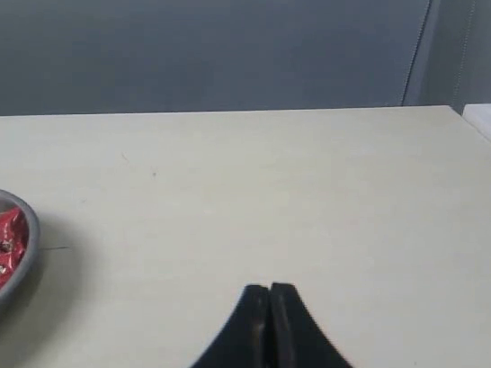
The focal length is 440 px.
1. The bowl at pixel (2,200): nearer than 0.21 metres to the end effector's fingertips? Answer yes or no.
No
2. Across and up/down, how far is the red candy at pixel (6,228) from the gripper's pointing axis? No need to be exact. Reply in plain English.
Go 0.23 metres left and 0.09 metres down.
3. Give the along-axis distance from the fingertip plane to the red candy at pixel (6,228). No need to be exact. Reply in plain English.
0.25 metres along the approach axis.
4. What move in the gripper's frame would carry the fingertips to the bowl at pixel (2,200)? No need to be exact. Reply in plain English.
Move 0.24 metres left, 0.07 metres down and 0.28 metres forward.
